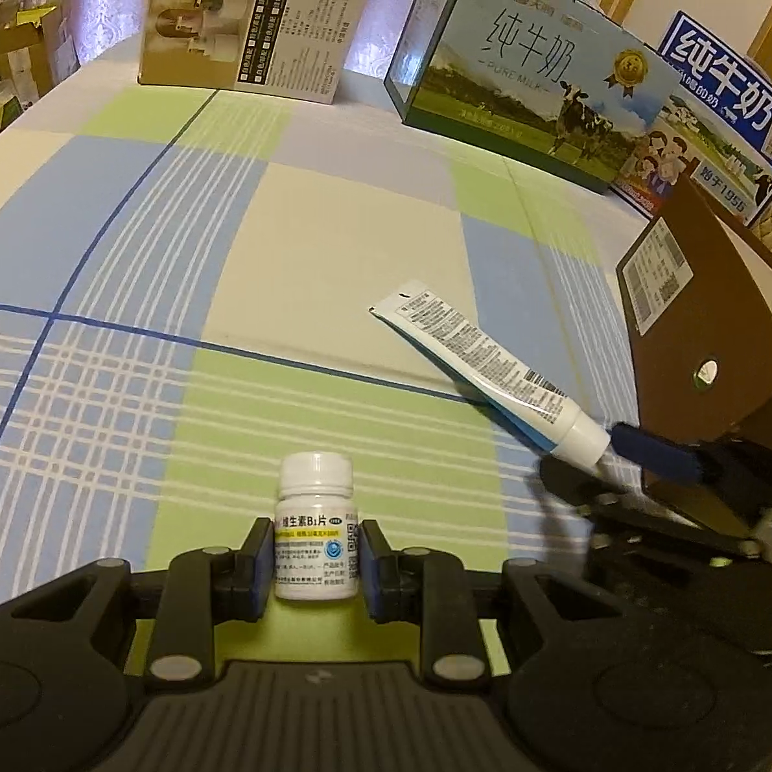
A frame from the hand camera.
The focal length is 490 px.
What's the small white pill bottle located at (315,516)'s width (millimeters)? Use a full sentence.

The width across the small white pill bottle located at (315,516) works out to 25 millimeters.

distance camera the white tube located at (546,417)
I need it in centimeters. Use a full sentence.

The white tube located at (546,417) is at a depth of 21.6 centimeters.

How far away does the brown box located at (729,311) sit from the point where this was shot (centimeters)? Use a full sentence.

From the lens, the brown box located at (729,311) is about 19.8 centimeters away.

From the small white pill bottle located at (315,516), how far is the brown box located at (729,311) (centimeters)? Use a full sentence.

The distance from the small white pill bottle located at (315,516) to the brown box located at (729,311) is 25.7 centimeters.

